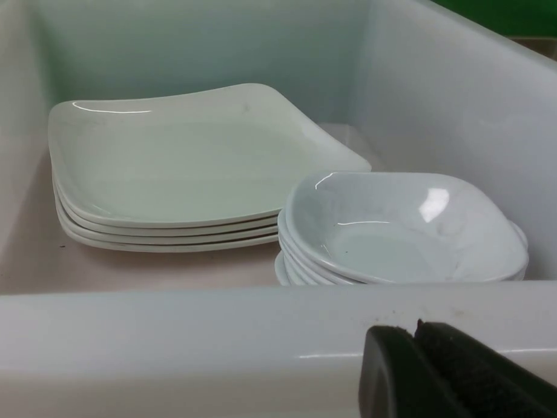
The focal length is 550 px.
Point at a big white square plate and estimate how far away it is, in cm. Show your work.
Location: (191, 159)
Endpoints: (55, 171), (341, 143)
Span in pixels = √((341 − 55)² + (171 − 143)²) = 287 px
True span ≈ 23.4 cm
Distance from the camera = focal length × true span / span in pixels = 550 × 23.4 / 287 = 44.8 cm
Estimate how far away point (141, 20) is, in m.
0.544
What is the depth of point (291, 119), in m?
0.516
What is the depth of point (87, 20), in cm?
54.1
